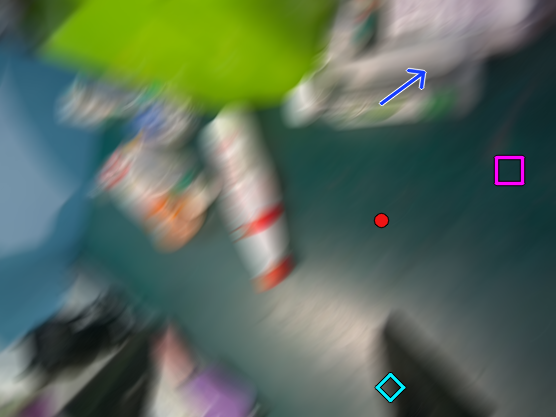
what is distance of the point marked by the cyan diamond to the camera about 102 millimeters
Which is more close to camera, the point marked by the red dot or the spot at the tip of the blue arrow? the spot at the tip of the blue arrow
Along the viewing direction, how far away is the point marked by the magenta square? about 227 millimeters
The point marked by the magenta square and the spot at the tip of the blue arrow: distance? about 103 millimeters
